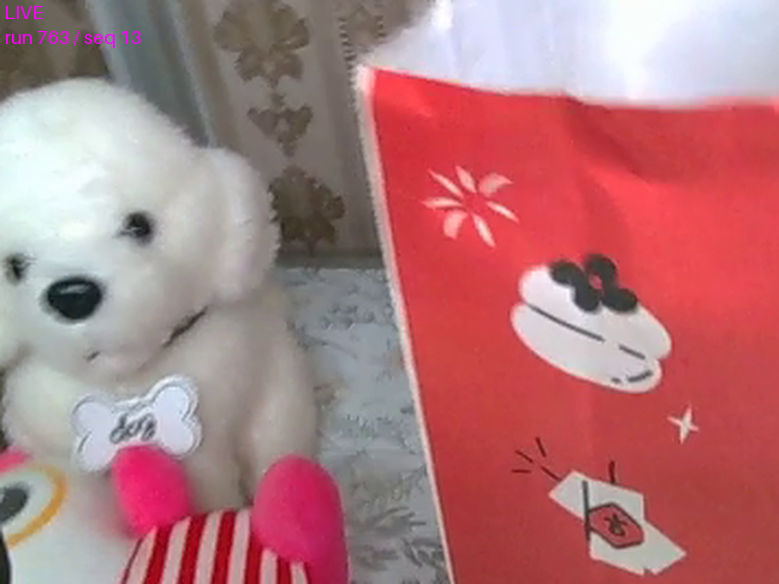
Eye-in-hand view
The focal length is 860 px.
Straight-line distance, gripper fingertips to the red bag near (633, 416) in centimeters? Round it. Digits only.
14
